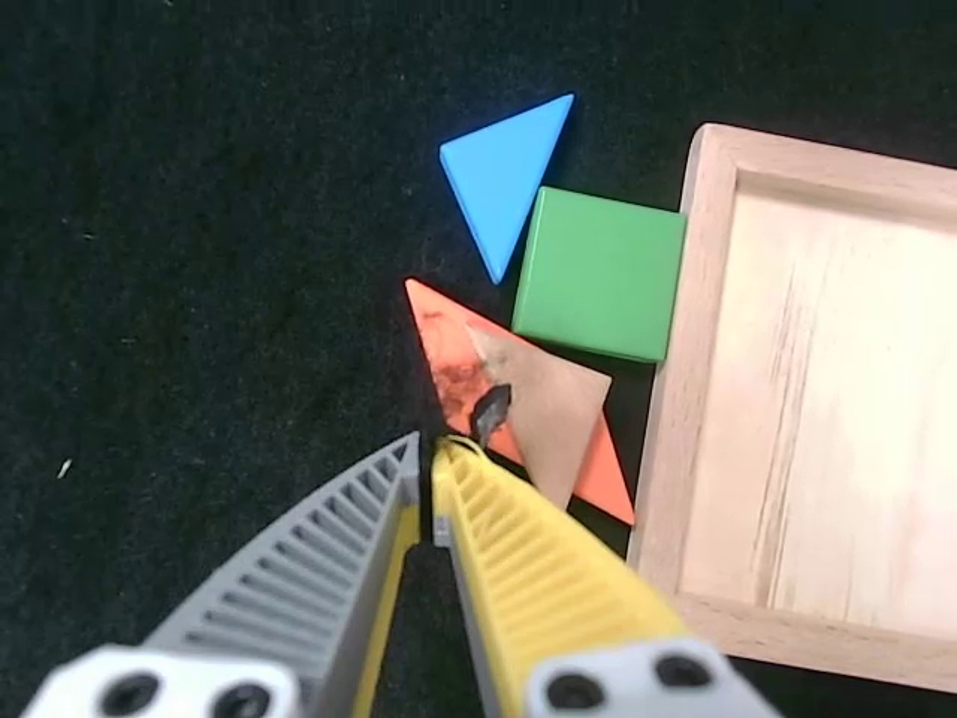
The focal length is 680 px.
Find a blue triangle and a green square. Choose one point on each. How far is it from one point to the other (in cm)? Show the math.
Blue triangle: pixel (501, 166), depth ~ 15.8 cm
Green square: pixel (598, 272), depth ~ 15.4 cm
Gap across the image ~ 3.3 cm
Depth gap = 15.8 - 15.4 = 0.4 cm
Distance = sqrt(gap across the image**2 + depth gap**2) = sqrt(3.3**2 + 0.4**2) = 3.3 cm
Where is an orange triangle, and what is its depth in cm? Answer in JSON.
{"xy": [516, 412], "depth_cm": 14.4}
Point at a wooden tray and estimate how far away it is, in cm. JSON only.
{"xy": [673, 376], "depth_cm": 15.5}
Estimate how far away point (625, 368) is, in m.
0.158
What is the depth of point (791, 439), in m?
0.157
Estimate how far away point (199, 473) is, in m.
0.152
